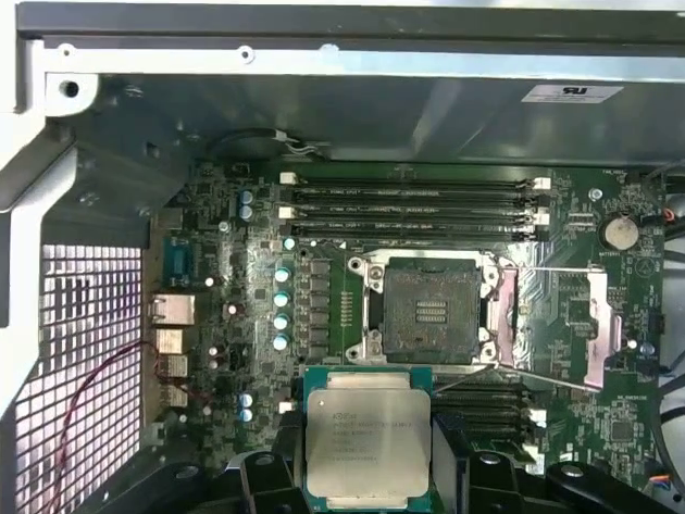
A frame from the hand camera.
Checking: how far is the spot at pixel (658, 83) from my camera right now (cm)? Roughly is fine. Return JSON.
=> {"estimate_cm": 12}
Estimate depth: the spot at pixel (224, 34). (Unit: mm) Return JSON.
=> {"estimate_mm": 119}
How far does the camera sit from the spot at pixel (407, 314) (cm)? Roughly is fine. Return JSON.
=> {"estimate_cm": 27}
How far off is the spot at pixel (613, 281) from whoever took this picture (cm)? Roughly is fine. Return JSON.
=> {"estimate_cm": 27}
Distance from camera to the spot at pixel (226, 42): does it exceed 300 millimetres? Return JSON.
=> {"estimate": false}
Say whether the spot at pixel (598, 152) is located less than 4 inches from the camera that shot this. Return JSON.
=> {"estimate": false}
